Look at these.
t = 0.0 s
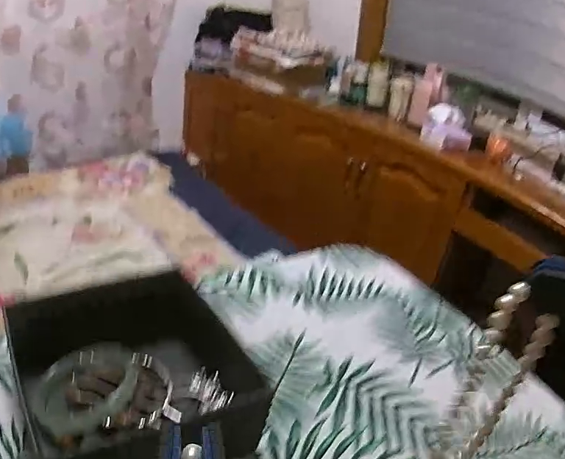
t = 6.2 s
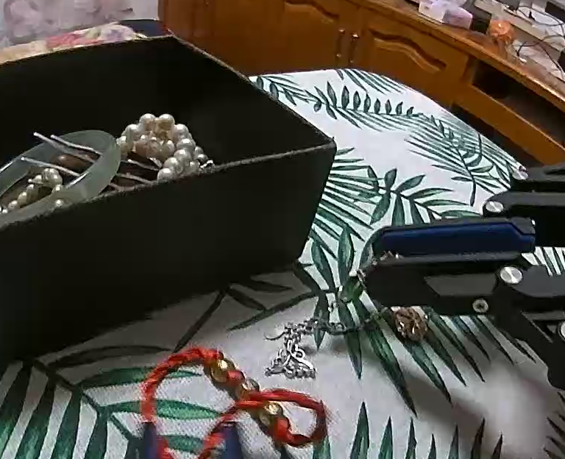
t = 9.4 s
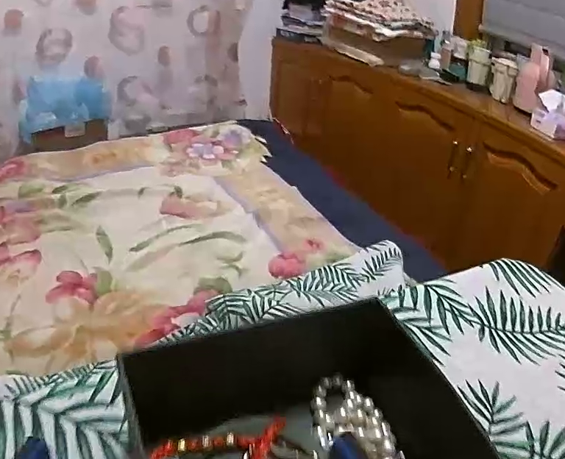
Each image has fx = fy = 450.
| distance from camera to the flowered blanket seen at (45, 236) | 2.7 feet. |
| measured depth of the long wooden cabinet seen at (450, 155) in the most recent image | 4.5 feet. |
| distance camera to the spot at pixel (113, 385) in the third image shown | 0.7 feet. |
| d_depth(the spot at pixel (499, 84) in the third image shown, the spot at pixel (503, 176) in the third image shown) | 0.7 feet. |
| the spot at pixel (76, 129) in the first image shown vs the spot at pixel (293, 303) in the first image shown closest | The spot at pixel (293, 303) in the first image shown. |
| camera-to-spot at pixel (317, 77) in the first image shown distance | 6.0 feet. |
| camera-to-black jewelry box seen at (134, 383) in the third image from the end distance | 0.8 feet. |
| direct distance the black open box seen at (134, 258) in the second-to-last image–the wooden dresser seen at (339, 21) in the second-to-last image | 4.7 feet. |
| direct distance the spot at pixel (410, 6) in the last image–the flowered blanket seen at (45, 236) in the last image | 5.9 feet. |
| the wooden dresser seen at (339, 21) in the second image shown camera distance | 4.5 feet. |
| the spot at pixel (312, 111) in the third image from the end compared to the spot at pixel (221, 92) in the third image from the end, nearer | The spot at pixel (312, 111) in the third image from the end. |
